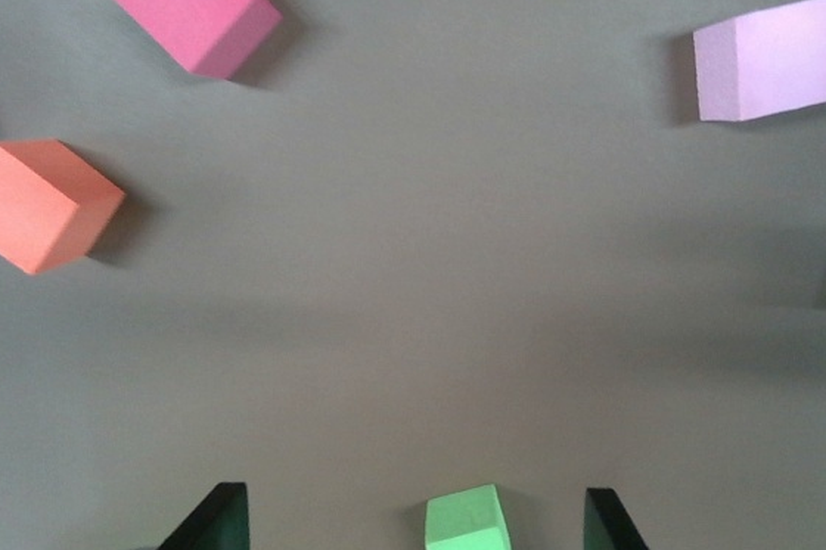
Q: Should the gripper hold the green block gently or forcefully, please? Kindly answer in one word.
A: Gently
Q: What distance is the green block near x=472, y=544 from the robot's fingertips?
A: Roughly 30.3cm
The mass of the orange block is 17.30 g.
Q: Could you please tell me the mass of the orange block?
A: The orange block has a mass of 17.30 g.
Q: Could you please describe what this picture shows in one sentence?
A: Several colourful blocks are spread out on a plain grey surface, with the dark tips of a gripper visible at the bottom edge.
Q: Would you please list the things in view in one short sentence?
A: There are pink, orange, purple and green blocks on a grey surface, and two dark gripper tips.
